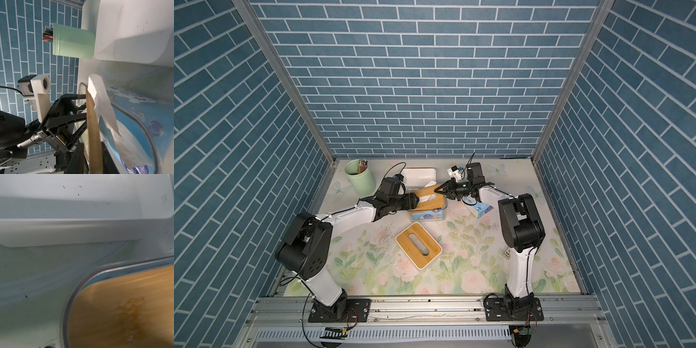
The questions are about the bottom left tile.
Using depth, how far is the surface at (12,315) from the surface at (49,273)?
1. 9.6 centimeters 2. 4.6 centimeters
2
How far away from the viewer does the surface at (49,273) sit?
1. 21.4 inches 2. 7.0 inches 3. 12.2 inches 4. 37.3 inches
2
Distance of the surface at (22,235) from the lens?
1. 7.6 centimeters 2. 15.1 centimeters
2
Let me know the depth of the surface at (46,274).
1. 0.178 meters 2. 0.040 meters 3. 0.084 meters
1
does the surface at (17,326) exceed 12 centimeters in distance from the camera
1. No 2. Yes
2
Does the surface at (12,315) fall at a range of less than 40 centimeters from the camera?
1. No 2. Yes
2
